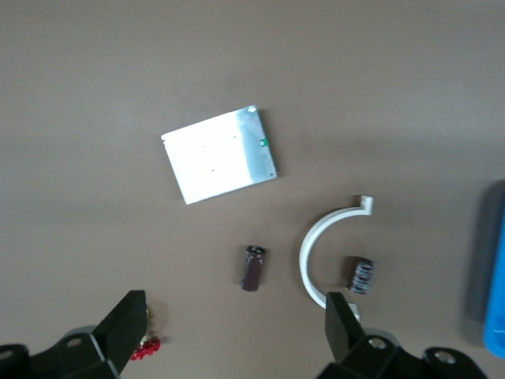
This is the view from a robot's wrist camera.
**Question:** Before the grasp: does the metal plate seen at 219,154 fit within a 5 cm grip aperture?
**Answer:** No

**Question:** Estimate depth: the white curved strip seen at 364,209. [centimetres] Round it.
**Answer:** Roughly 42 cm.

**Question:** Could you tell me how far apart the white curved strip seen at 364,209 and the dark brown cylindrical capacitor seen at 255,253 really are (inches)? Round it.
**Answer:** Roughly 6 in in a straight line.

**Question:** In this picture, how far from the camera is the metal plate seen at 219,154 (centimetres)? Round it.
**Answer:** Its depth is about 40 cm.

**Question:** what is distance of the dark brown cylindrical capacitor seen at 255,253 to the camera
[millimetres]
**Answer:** About 444 mm.

